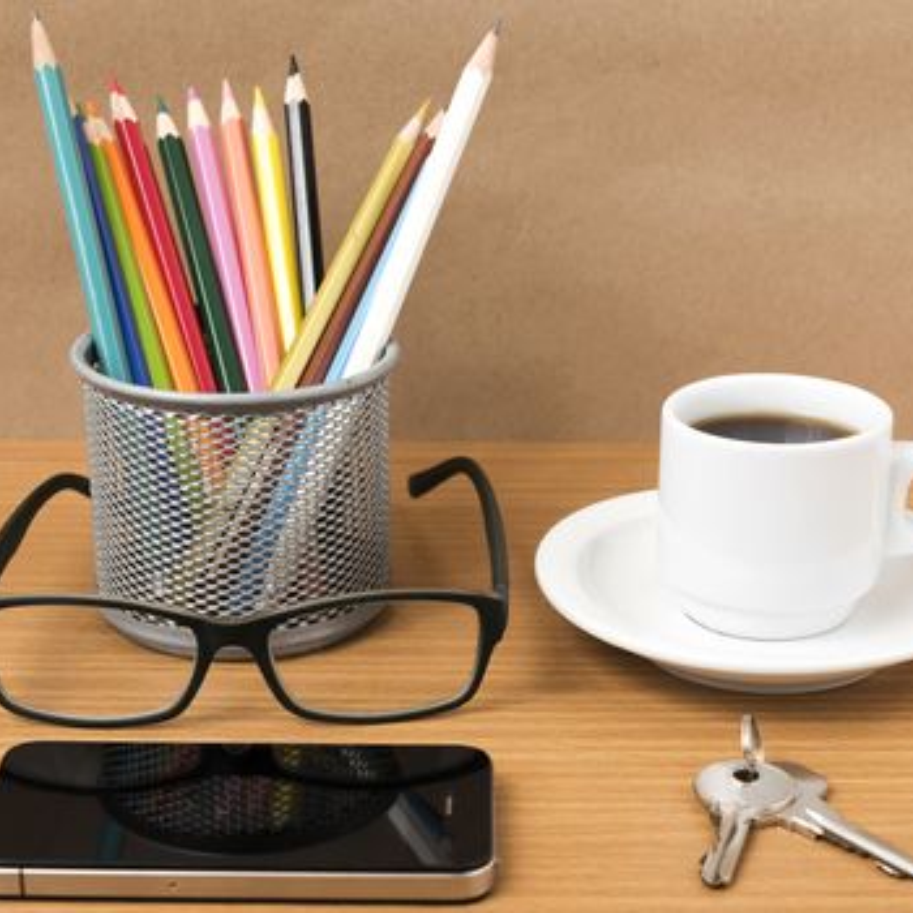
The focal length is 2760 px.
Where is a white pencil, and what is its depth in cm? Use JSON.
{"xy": [421, 212], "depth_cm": 71.9}
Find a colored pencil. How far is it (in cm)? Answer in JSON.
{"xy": [76, 207], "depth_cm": 71.7}
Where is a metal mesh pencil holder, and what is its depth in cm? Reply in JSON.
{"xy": [238, 499], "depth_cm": 71.4}
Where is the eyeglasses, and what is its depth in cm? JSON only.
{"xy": [165, 682], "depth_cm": 72.2}
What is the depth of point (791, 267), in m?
0.871
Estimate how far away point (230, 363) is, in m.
0.732
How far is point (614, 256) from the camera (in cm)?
87.1
